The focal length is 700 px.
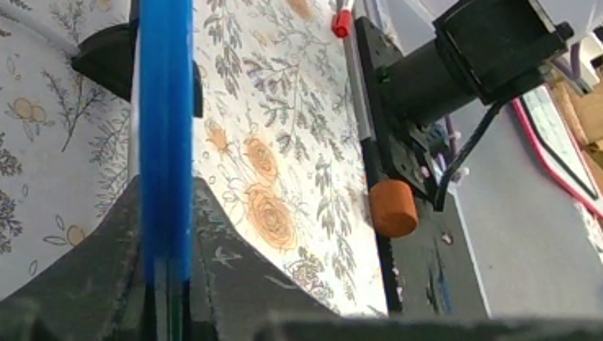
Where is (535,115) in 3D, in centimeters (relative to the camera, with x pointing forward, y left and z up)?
(107.8, -32.9, 8.3)

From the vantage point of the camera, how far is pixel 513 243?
28.79 inches

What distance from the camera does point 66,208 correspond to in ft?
0.93

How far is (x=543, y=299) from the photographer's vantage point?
0.72 metres

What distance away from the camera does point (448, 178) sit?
596mm

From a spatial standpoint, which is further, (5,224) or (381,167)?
(381,167)

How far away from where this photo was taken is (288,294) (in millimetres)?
86

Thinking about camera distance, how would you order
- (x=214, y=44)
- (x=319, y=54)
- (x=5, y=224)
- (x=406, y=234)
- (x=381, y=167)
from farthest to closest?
(x=319, y=54), (x=381, y=167), (x=406, y=234), (x=214, y=44), (x=5, y=224)

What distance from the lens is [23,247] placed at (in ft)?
0.85

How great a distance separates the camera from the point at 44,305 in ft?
0.25

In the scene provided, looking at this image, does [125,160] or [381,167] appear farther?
[381,167]

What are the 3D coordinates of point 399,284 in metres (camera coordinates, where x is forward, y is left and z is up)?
(0.493, -0.062, -0.075)

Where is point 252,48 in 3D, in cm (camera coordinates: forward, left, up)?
(49.6, 3.6, 8.7)

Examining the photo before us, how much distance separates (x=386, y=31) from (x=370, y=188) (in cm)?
27.2

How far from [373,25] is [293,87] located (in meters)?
0.21

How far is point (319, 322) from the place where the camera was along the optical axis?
0.116 feet

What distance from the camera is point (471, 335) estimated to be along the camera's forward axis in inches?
1.42

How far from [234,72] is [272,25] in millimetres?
100

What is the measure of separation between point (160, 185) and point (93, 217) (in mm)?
221

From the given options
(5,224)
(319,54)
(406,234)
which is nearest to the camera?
(5,224)

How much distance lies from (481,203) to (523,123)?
0.33 m

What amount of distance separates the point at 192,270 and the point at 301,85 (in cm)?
44.3
